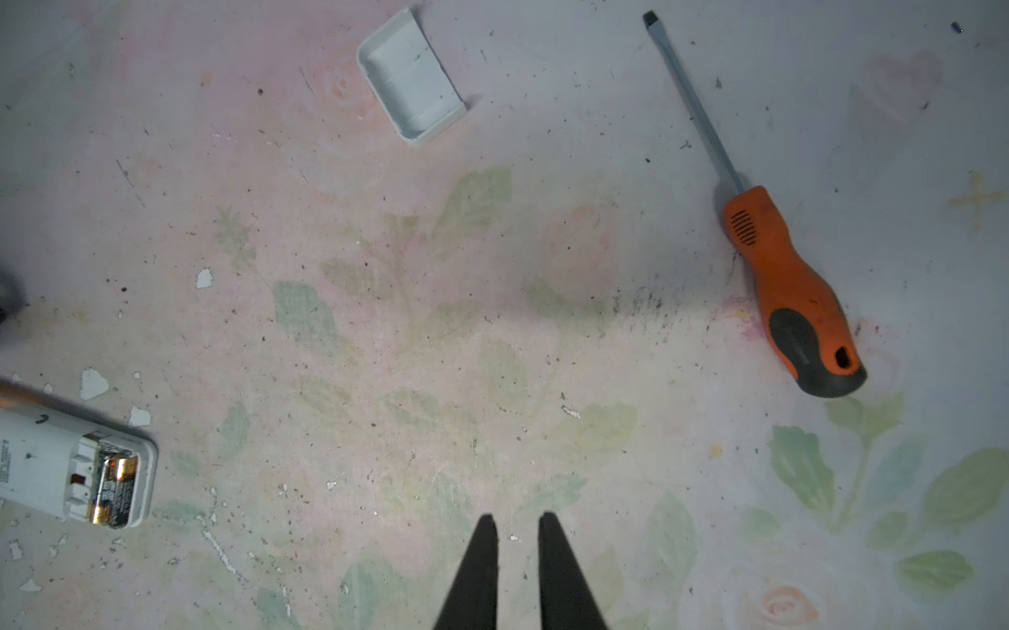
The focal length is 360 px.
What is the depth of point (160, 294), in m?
0.215
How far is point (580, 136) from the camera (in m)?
0.191
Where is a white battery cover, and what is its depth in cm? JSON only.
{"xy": [410, 76], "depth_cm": 19.3}
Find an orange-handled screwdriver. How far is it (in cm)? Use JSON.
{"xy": [786, 284], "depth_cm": 16.9}
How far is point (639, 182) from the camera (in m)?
0.191
